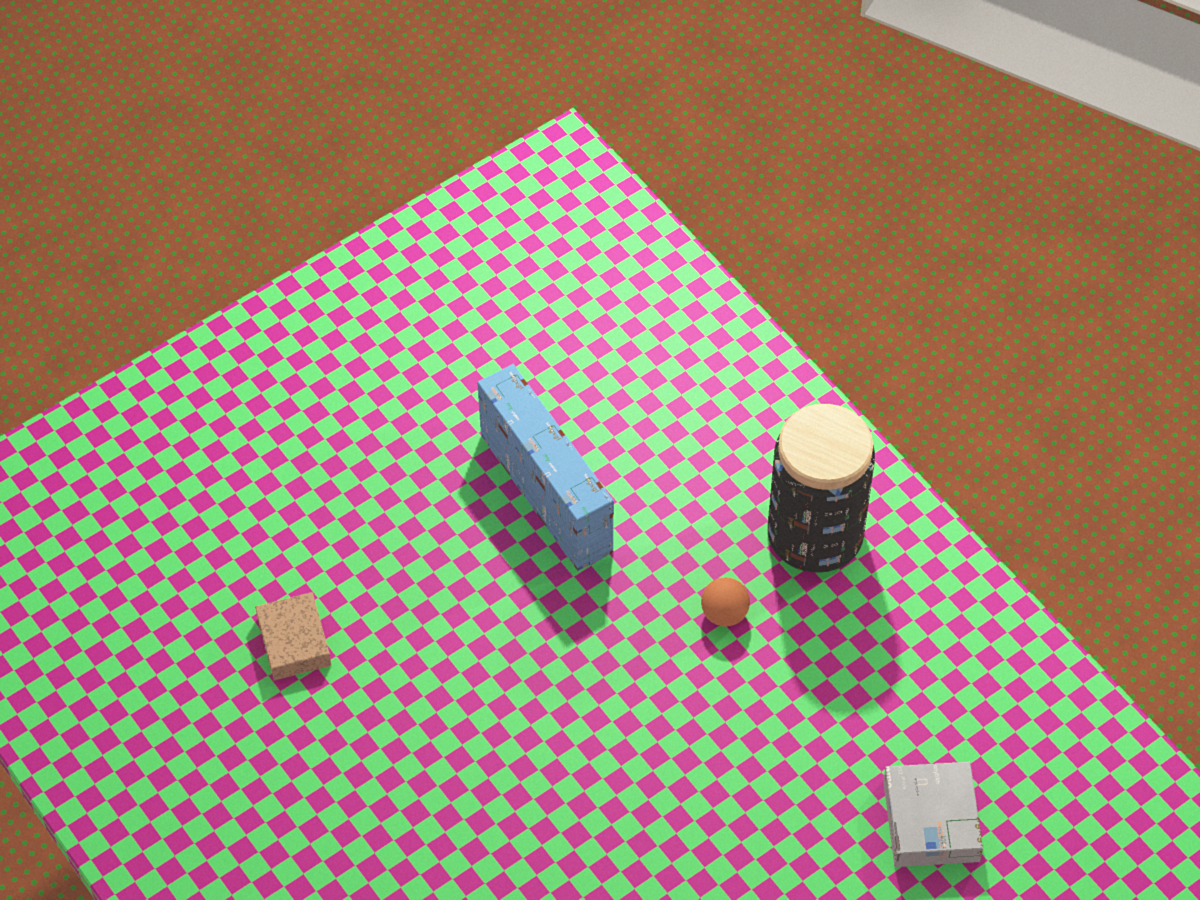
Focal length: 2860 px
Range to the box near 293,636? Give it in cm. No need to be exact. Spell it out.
two hundred forty-seven centimetres

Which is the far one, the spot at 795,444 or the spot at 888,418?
the spot at 888,418

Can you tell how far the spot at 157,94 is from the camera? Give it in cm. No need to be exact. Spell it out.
three hundred seventy-three centimetres

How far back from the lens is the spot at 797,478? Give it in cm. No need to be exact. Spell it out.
two hundred forty-one centimetres

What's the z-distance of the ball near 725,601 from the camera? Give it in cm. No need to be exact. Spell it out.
two hundred forty-seven centimetres

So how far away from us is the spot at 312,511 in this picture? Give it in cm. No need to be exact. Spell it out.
two hundred fifty-seven centimetres

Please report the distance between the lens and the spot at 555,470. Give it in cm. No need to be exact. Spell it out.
two hundred forty-eight centimetres

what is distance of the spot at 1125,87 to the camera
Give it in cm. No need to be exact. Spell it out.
three hundred seventy-two centimetres

